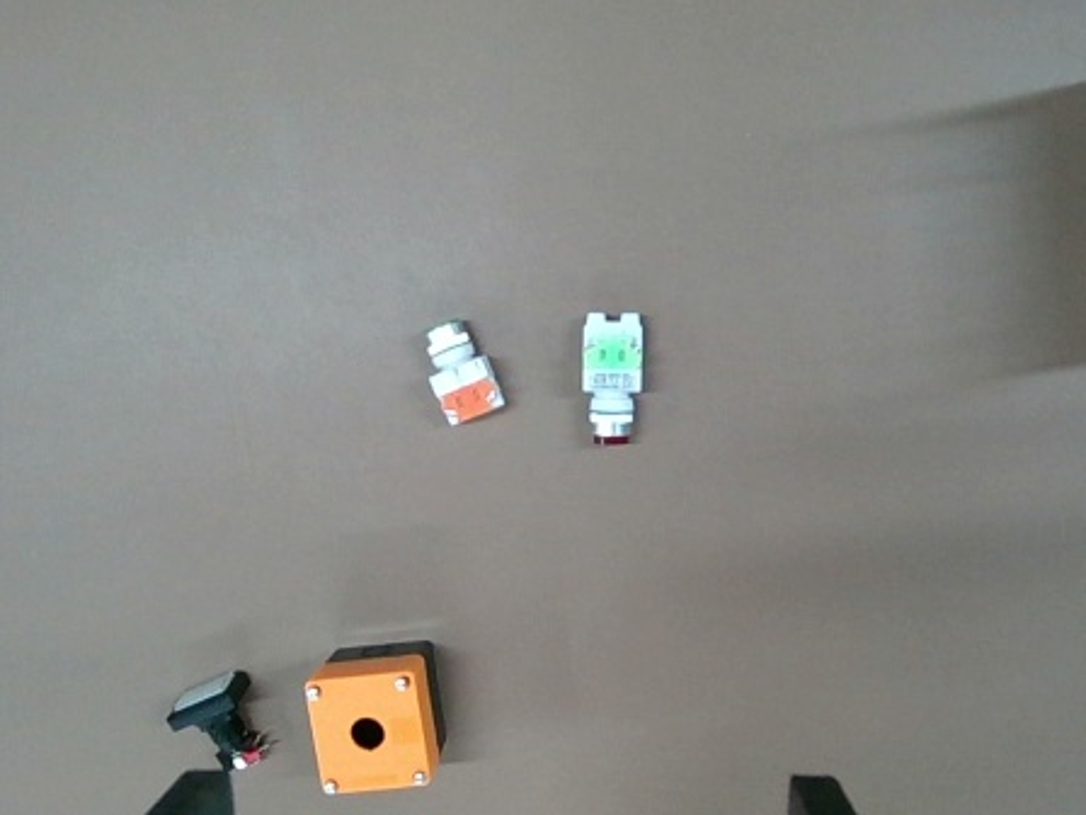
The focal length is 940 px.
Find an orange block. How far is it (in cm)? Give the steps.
Pixel: (376, 716)
Edge pixels: (311, 725), (439, 711)
Size in pixels = sqrt((439 - 311)^2 + (725 - 711)^2) = 129 px
True size ≈ 8.1 cm
Depth = focal length * true size / size in pixels = 940 * 8.1 / 129 = 59.0 cm
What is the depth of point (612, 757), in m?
0.654
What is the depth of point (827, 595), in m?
0.631
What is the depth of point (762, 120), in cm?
58.9
